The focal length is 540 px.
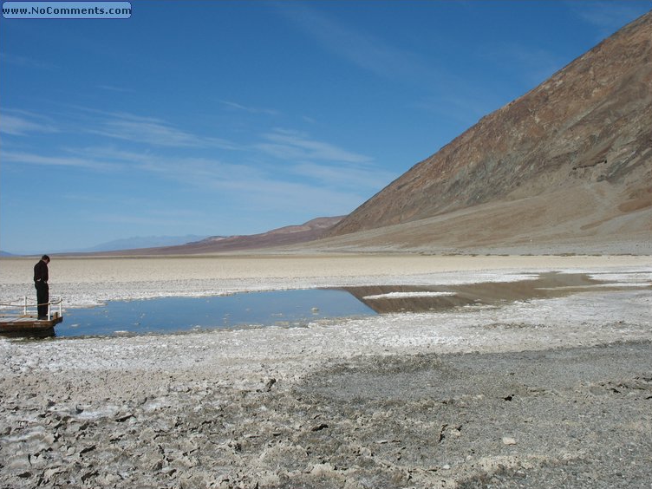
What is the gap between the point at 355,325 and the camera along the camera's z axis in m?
12.1

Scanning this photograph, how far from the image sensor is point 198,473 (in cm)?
442

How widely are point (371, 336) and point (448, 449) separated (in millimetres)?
5936

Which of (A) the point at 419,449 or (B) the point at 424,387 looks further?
(B) the point at 424,387

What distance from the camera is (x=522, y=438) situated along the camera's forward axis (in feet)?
15.3

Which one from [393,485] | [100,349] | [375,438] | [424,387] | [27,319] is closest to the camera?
[393,485]

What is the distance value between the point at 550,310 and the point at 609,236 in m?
48.8

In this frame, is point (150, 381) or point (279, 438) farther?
point (150, 381)

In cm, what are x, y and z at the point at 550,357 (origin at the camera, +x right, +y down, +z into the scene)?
(328, 166, 793)

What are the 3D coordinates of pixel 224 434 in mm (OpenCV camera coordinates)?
(-985, 1840, 5241)

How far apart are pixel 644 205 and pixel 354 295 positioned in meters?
17.1

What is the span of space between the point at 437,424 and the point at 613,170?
63.0 metres

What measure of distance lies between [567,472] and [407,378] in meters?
3.31

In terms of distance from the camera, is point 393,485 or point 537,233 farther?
point 537,233

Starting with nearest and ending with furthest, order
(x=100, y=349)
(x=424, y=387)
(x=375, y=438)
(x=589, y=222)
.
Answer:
1. (x=375, y=438)
2. (x=424, y=387)
3. (x=100, y=349)
4. (x=589, y=222)

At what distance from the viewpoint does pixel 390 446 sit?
4816 mm

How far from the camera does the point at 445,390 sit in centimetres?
643

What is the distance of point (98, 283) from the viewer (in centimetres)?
2716

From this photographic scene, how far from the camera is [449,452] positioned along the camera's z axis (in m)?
4.58

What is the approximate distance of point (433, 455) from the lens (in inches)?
179

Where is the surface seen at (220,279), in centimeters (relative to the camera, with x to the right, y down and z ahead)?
(-582, 194, 2997)

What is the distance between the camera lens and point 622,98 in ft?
259

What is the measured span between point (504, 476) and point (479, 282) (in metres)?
20.7
